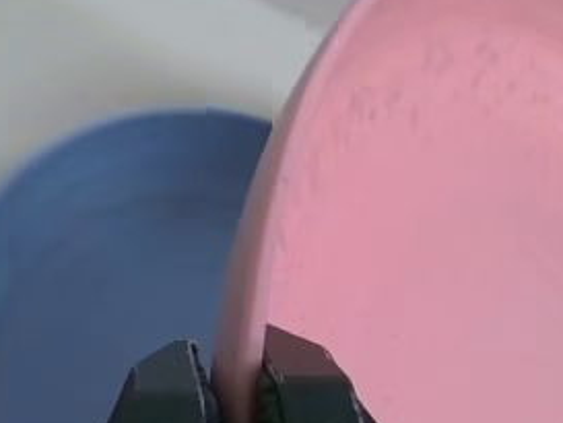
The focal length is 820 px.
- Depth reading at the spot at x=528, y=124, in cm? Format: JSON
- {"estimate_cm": 18.8}
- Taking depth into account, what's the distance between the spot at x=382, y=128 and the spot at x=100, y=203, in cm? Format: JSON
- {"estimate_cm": 9.7}
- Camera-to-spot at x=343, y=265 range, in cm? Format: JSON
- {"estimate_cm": 13.4}
